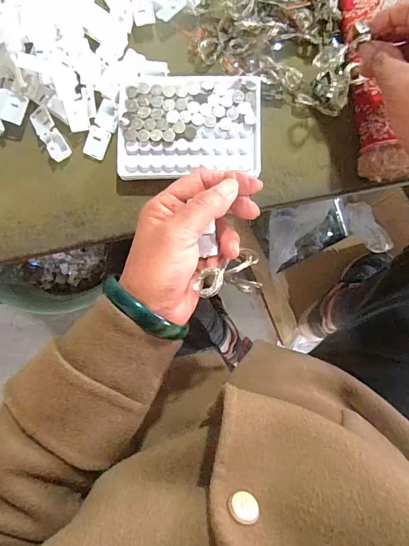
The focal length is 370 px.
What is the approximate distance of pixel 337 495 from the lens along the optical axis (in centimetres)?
18.3

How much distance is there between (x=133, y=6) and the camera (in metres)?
0.350

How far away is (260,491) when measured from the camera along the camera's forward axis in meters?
0.200

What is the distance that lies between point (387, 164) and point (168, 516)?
313 millimetres

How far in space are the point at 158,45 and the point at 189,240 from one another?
232 mm

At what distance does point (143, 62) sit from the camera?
1.155ft

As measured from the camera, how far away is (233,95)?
1.094ft

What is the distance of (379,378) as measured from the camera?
0.432 meters

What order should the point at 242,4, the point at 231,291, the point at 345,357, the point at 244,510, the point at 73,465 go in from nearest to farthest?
the point at 244,510, the point at 73,465, the point at 242,4, the point at 345,357, the point at 231,291

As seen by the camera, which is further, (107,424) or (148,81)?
(148,81)

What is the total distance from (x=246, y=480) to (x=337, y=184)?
259mm

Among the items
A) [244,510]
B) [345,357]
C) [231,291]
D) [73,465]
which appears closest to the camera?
[244,510]

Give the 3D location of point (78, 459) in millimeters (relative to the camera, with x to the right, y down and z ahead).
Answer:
(-83, 123, 252)

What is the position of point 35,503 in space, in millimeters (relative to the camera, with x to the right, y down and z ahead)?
(-110, 150, 250)

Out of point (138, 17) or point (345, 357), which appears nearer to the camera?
point (138, 17)

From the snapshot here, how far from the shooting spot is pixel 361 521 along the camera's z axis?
171 mm

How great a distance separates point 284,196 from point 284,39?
0.149 metres

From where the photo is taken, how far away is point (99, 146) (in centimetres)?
35.3

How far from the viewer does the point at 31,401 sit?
0.254 m

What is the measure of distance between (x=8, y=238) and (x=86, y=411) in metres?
0.196

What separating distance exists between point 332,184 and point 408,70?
110mm

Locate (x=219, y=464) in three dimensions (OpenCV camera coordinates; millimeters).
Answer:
(8, 103, 203)
